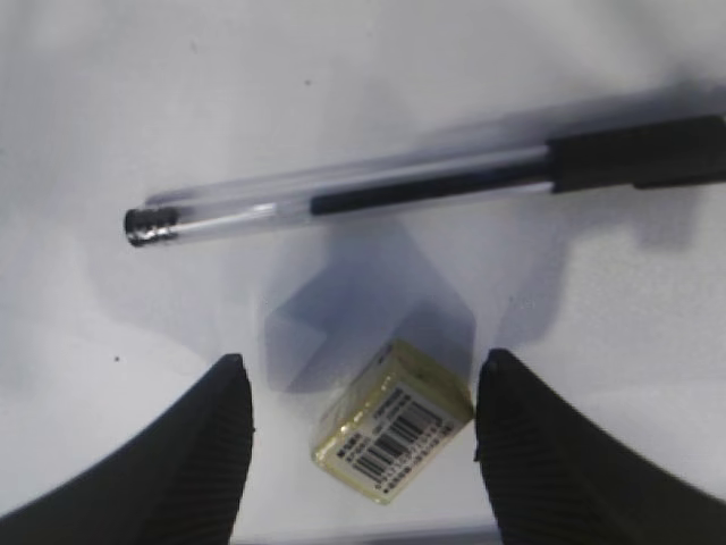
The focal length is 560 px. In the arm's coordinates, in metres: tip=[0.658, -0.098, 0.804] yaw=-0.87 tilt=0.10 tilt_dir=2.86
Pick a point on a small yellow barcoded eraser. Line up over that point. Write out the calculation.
Small yellow barcoded eraser: pixel (394, 436)
Where the gripper would land: (359, 367)
Offset right in the image ≈ 0.008 m
Offset up in the image ≈ -0.012 m
Image right, in the arm's axes = (cos(yaw), sin(yaw)) = (cos(-0.87), sin(-0.87)) = (0.645, -0.764)
Image up, in the arm's axes = (-sin(yaw), cos(yaw)) = (0.764, 0.645)
Move = offset right × image right + offset up × image up = 0.008 × (0.645, -0.764) + (-0.012) × (0.764, 0.645) = (-0.004, -0.014) m
Goal = tip + move = (0.658, -0.098) + (-0.004, -0.014) = (0.654, -0.112) m
Distance to move = √((-0.004)² + (-0.014)²) = 0.015 m
Lined up to begin with (within 0.02 m)? 0.015 < 0.02, so yes
